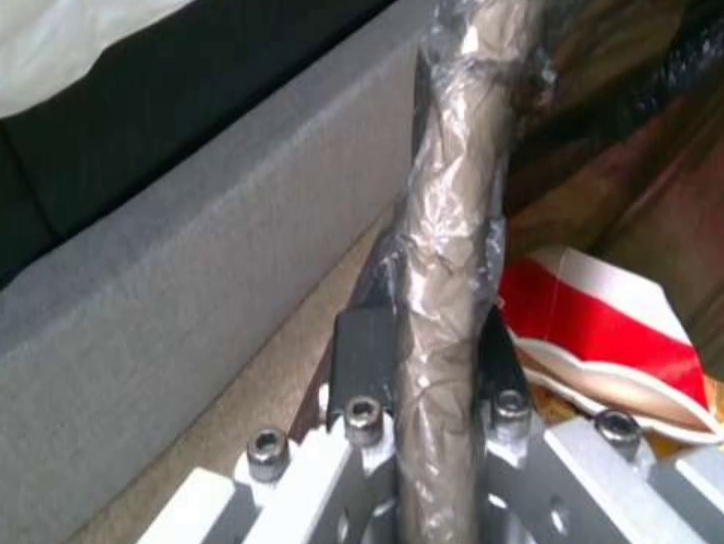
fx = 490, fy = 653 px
The 3D distance between pixel (239, 182) and pixel (631, 33) comes to 0.35 meters.
A straight line from pixel (51, 168) to pixel (149, 388) would be 0.17 meters long.
Pixel (278, 70) has a depth from the camera of 0.48 meters.
For pixel (149, 388) versus pixel (631, 33), the deeper object is pixel (149, 388).
In camera coordinates, pixel (239, 182) has a depth of 0.45 meters.
The segment joining pixel (278, 70) and pixel (297, 17) has a length of 0.04 meters.
The image puts pixel (262, 40) at a depth of 0.44 meters.
